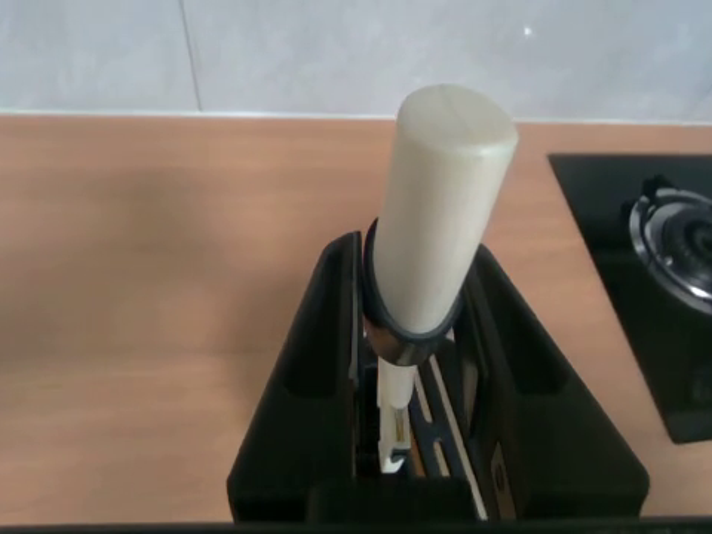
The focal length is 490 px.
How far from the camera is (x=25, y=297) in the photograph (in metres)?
0.471

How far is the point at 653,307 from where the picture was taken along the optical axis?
20.13 inches

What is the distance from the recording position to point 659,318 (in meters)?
0.506

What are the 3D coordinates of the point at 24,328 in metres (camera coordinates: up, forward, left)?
(-0.058, 0.458, 0.312)

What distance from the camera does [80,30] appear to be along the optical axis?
1.690 feet

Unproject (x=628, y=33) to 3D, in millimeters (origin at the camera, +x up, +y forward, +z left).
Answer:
(281, 566, -329)

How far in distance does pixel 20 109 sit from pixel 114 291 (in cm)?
27.5

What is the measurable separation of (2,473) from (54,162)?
1.053 feet

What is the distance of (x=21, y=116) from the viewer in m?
0.560

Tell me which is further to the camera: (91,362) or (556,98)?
(556,98)

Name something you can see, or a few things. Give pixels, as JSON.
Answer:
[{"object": "knife", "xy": [436, 223]}]

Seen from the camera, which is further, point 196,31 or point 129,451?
point 196,31

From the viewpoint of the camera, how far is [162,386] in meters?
0.448

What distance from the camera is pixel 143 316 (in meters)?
0.478

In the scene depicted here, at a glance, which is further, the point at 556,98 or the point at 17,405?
the point at 556,98

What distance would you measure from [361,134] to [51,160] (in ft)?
1.183

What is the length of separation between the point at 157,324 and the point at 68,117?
0.938ft

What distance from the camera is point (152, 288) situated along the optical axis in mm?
492
